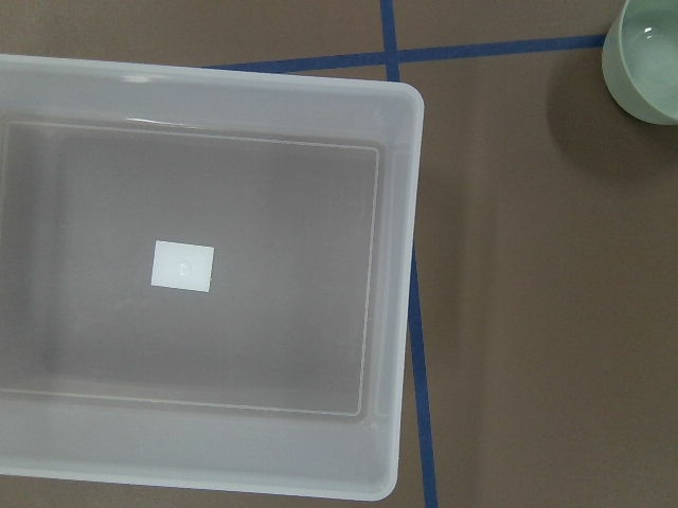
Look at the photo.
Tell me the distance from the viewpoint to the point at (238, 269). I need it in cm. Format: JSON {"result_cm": 37.7}
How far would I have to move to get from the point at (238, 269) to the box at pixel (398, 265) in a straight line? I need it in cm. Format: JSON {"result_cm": 13.7}
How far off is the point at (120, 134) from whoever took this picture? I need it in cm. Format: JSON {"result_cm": 37.5}
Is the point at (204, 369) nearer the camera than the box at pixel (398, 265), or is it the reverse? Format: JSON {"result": "box at pixel (398, 265)"}
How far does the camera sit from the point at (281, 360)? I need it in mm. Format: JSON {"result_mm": 377}
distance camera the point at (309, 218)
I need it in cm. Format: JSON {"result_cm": 37.7}
